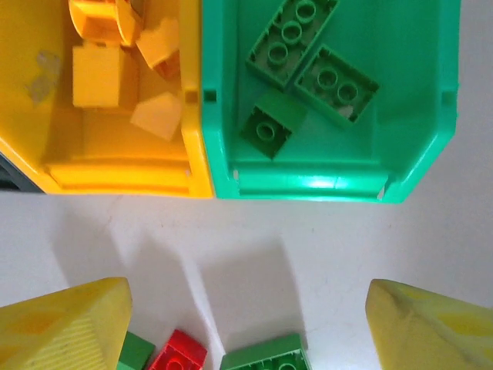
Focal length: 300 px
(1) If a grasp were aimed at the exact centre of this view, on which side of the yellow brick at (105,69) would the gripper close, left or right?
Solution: right
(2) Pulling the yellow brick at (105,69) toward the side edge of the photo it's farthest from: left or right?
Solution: right
